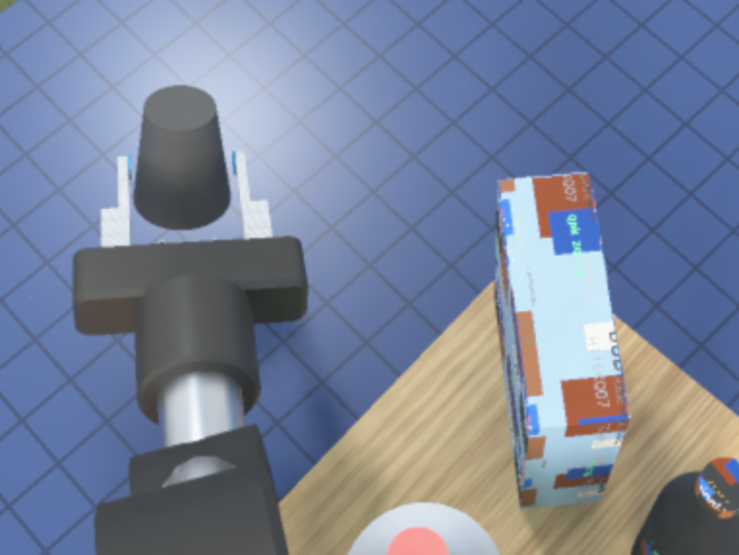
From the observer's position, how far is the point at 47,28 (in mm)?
1170

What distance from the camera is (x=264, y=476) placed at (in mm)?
595

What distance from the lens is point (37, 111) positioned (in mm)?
1140

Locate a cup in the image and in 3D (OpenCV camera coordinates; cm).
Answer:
(180,161), at (-12.9, -8.0, 94.3)

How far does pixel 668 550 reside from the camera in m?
0.83

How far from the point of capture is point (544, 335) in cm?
81.1

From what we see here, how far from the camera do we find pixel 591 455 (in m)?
0.86

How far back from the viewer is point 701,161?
42.49 inches

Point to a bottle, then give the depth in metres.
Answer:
(693, 532), 0.803 metres

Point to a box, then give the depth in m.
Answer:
(558, 341), 0.809 m
